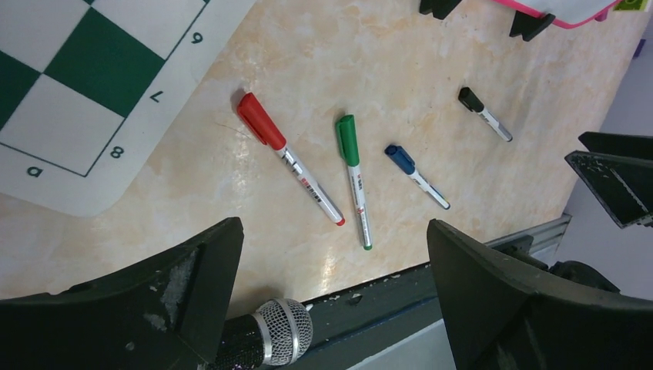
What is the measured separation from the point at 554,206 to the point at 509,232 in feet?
0.574

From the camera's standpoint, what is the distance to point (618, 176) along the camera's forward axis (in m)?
0.303

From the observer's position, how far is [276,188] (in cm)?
24.7

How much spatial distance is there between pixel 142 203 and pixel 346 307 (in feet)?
0.782

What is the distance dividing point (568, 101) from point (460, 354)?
21.83 inches

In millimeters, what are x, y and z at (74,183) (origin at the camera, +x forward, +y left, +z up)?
(170, 133, 1)

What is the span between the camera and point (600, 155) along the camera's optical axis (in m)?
0.313

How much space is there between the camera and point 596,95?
57.5cm

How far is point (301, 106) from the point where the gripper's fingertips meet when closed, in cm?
11.5

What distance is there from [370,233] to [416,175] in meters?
0.074

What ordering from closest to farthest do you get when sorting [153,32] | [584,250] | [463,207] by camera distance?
[153,32] < [463,207] < [584,250]

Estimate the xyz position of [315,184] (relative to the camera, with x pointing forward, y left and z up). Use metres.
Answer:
(0.256, 0.013, 0.000)

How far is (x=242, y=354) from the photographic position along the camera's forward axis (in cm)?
23.3

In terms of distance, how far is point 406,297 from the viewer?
0.429 metres

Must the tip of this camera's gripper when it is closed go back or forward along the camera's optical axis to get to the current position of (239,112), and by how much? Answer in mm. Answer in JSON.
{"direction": "forward", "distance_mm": 55}

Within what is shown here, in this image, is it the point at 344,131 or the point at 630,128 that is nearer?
the point at 344,131

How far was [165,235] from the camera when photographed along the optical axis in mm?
210

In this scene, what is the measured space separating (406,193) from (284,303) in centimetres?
16.5

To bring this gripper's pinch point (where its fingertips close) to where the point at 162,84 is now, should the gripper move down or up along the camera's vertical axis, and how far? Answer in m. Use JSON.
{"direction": "up", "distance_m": 0.073}

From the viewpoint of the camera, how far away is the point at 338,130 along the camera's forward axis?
25.7 centimetres

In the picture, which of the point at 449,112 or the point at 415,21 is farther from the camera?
the point at 449,112

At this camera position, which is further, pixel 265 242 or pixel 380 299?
pixel 380 299

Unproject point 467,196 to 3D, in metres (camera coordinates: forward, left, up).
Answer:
(0.430, -0.176, -0.014)

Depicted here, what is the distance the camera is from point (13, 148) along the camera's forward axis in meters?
0.151

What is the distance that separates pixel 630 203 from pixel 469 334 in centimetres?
30.8

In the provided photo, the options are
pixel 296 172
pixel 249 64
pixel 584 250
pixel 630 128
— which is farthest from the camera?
pixel 584 250

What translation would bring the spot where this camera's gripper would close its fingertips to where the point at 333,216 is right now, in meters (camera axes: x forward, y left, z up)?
(0.133, -0.001, -0.008)
